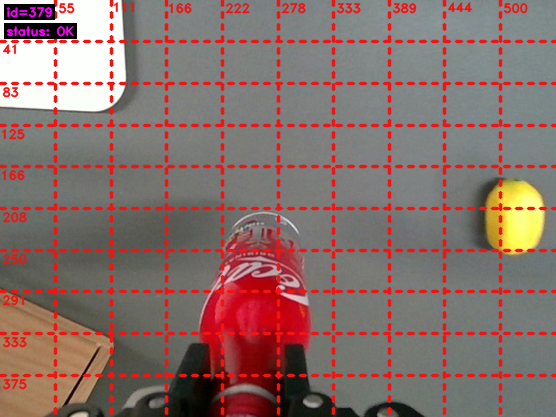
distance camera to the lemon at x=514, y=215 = 43.0 centimetres
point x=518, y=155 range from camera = 45.5 centimetres
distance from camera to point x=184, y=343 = 51.9 centimetres
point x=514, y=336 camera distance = 53.3 centimetres
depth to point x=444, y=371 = 54.8 centimetres
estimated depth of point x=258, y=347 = 15.5 centimetres
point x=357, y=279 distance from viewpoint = 49.7 centimetres
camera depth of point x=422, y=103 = 43.3 centimetres
